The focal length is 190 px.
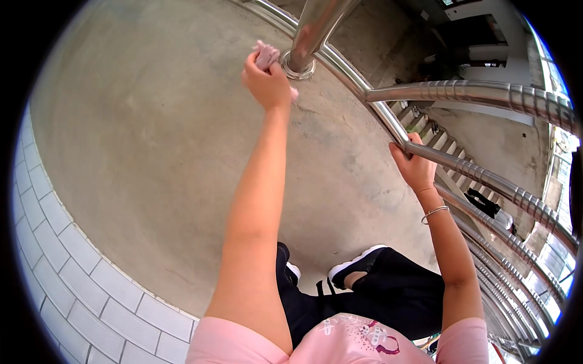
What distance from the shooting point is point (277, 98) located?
0.908 ft

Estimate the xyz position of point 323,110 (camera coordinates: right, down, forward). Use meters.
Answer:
(0.059, -0.203, 0.424)

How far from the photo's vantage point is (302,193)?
514mm

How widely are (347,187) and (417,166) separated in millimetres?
238

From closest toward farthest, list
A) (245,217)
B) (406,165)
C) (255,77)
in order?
1. (245,217)
2. (255,77)
3. (406,165)

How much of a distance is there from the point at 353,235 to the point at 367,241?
0.233 ft

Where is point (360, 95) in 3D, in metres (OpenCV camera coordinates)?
(0.101, -0.164, 0.270)

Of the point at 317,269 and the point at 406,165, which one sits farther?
the point at 317,269

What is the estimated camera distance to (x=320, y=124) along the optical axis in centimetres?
43.8

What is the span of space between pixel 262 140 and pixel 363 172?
338mm

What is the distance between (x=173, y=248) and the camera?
0.513 metres

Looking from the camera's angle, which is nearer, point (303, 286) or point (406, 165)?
point (406, 165)

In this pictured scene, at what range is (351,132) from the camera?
45.9 cm

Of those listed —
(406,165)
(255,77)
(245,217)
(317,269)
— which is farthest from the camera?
(317,269)

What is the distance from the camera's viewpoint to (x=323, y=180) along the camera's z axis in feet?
1.657

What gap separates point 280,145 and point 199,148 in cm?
26.7

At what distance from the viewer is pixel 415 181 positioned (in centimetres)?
31.4

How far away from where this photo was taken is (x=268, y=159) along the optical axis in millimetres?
261

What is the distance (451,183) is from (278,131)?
360.6 cm

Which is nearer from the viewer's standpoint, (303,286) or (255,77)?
(255,77)

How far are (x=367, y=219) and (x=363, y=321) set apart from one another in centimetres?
38.0

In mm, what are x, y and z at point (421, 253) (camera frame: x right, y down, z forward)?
(551, 269, 683)

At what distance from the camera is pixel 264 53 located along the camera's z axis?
27.2cm
